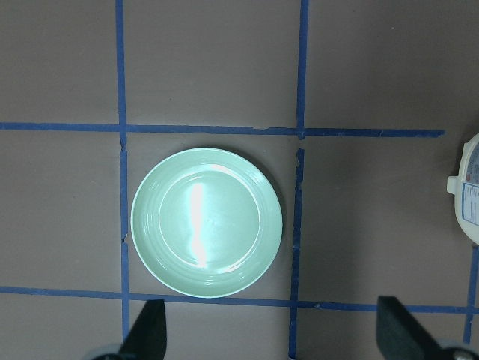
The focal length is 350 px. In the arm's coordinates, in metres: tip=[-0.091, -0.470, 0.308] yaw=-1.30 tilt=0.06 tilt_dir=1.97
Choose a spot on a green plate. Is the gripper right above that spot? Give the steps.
Green plate: at (206, 222)
Spot straight below the gripper: (264, 198)
Gap right in the image ≈ -0.079 m
Gap up in the image ≈ -0.035 m
Image right, in the arm's axes = (cos(yaw), sin(yaw)) = (cos(-1.30), sin(-1.30)) = (0.267, -0.964)
Image up, in the arm's axes = (-sin(yaw), cos(yaw)) = (0.964, 0.267)
Move = gap right * image right + gap up * image up = -0.079 * (0.267, -0.964) + (-0.035) * (0.964, 0.267) = (-0.055, 0.067) m
Goal = tip + move = (-0.091, -0.470) + (-0.055, 0.067) = (-0.146, -0.403) m
Distance to move = sqrt((-0.055)^2 + 0.067^2) = 0.087 m
Lined up (within 0.02 m)? 0.087 >= 0.02, so no
